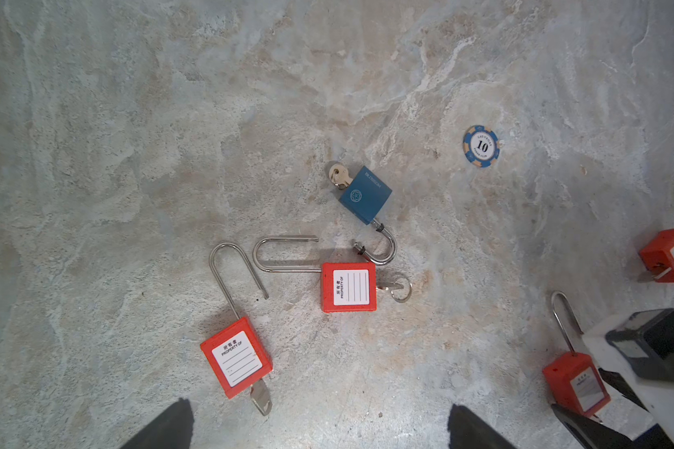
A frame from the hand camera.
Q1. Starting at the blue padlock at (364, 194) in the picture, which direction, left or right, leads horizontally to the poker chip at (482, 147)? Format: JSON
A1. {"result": "right"}

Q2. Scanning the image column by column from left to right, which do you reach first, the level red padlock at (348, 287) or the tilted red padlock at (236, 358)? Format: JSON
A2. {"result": "the tilted red padlock"}

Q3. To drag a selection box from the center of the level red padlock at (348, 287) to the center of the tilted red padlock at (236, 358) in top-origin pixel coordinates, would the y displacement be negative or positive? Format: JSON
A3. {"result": "positive"}

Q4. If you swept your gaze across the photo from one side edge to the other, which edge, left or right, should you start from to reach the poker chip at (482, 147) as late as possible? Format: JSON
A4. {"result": "left"}

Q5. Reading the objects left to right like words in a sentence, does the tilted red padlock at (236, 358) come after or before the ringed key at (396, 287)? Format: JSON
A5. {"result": "before"}

